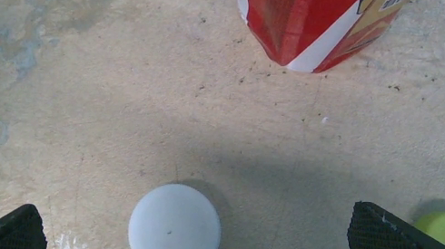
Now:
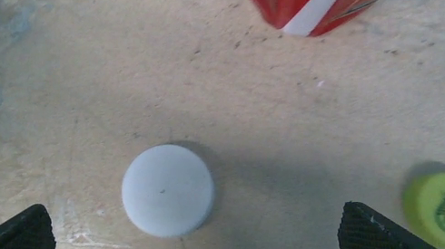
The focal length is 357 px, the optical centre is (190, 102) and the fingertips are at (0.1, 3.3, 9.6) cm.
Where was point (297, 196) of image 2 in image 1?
[304, 235]
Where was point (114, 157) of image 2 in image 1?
[120, 195]
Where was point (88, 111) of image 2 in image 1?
[94, 148]
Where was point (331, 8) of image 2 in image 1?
[334, 48]
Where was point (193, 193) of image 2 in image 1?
[200, 234]
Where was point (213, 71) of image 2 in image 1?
[218, 107]
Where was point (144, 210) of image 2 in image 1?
out of view
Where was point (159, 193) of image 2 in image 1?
[166, 235]
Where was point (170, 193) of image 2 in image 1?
[177, 234]
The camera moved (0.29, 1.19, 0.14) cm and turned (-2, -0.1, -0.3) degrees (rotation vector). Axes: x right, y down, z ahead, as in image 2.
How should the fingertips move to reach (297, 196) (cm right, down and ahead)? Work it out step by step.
Same point in image 1: (304, 235)
Lens distortion: small
Corrected for the turn = (304, 235) rotated by (2, 0.1, 0.3) degrees = (303, 222)
Shift in y = 222 − 196 = 26 px
Pixels from centre = 222 − 102 = 120 px
Depth = (focal length × move down − pixels from centre × move ahead) ÷ shift = (357 × 1.19 − 120 × 0.14) ÷ 26 = (424.83 − 16.8) ÷ 26 = 408.03 ÷ 26 = 15.7 cm
Right of the camera = (x − centre x) × depth ÷ focal length = (297 − 190) × 15.7 ÷ 357 = 4.7 cm
Down from the camera = (y − centre y) × depth ÷ focal length = (196 − 102) × 15.7 ÷ 357 = 4.1 cm
From the fingertips = (right, down, depth) − fingertips = (4.7, 4.1, 15.7) − (0.1, 3.3, 9.6) = (4.6, 0.8, 6.1) cm
If I closed now, would that point be between the fingertips? no
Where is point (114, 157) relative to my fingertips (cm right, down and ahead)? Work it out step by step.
Same point in image 1: (120, 195)
Lens distortion: small
Corrected for the turn = (120, 195) rotated by (2, 0.1, 0.3) degrees = (121, 181)
Shift in y = 181 − 157 = 24 px
Pixels from centre = 181 − 102 = 79 px
Depth = (focal length × move down − pixels from centre × move ahead) ÷ shift = (357 × 1.19 − 79 × 0.14) ÷ 24 = (424.83 − 11.06) ÷ 24 = 413.77 ÷ 24 = 17.2 cm
Right of the camera = (x − centre x) × depth ÷ focal length = (114 − 190) × 17.2 ÷ 357 = -3.7 cm
Down from the camera = (y − centre y) × depth ÷ focal length = (157 − 102) × 17.2 ÷ 357 = 2.6 cm
From the fingertips = (right, down, depth) − fingertips = (-3.7, 2.6, 17.2) − (0.1, 3.3, 9.6) = (-3.8, -0.7, 7.6) cm
If I closed now, would that point be between the fingertips? no
